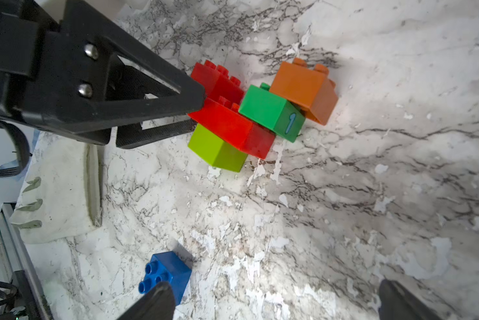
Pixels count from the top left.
**Question:** If this image were rotated a full 360 degrees, on which side of the lime green brick at column 222, row 156 would the orange brick at column 305, row 85 be, right or left?
**Answer:** right

**Question:** Which way does the orange brick at column 305, row 85 slide in the picture if it's pulled away from the lime green brick at column 222, row 156, right or left?
**Answer:** right

